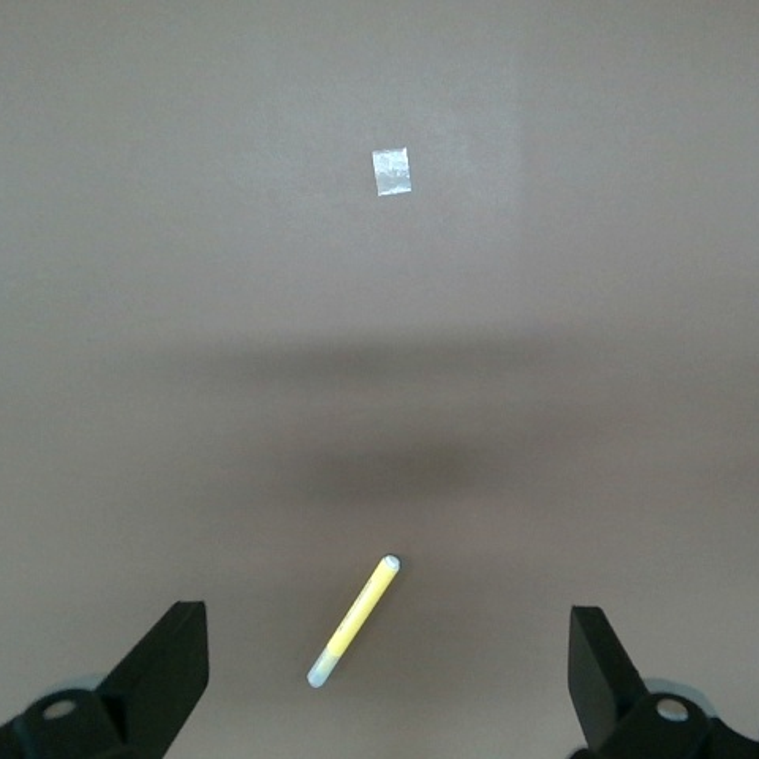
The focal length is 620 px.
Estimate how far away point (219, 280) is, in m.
0.44
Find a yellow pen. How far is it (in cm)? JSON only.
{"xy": [380, 581], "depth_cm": 49.4}
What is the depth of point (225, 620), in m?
0.51
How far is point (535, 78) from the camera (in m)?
0.41
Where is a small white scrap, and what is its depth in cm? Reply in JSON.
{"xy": [389, 162], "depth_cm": 42.4}
